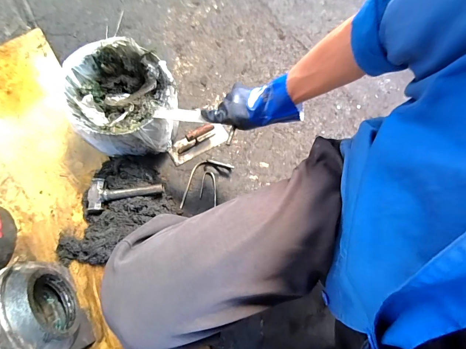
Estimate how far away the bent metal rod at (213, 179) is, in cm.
81.3
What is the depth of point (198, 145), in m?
0.812
